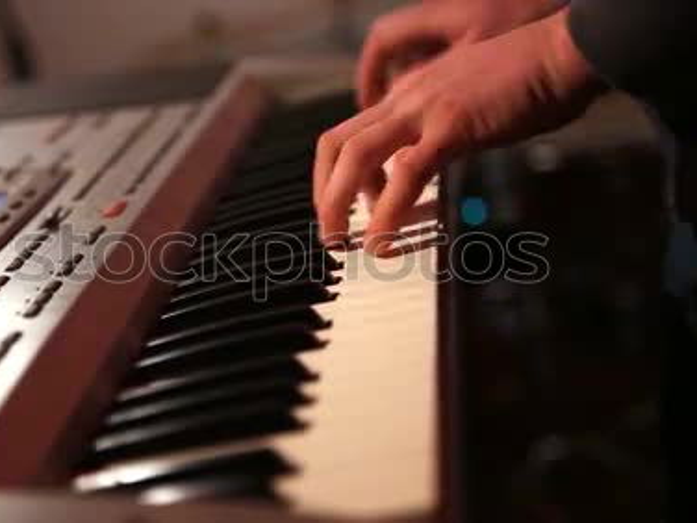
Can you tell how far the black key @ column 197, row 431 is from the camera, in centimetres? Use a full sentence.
The picture puts the black key @ column 197, row 431 at a depth of 57.4cm.
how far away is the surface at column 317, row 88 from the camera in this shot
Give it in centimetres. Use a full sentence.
The surface at column 317, row 88 lies at roughly 100.3cm from the camera.
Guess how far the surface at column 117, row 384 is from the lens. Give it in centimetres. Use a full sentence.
As far as I can tell, the surface at column 117, row 384 is 62.7cm from the camera.
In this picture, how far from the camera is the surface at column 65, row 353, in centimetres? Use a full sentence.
The surface at column 65, row 353 has a depth from the camera of 60.1cm.
